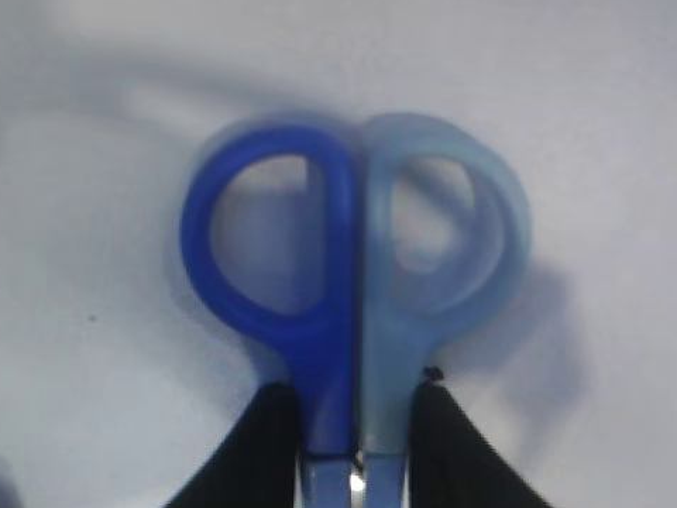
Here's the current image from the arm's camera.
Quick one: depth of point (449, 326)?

114 millimetres.

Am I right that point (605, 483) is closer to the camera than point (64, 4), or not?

Nope

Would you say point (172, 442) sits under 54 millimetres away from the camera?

Nope

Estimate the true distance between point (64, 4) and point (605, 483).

121 millimetres or so.

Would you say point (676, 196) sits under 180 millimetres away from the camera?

Yep

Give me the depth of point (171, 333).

That's 113 millimetres.

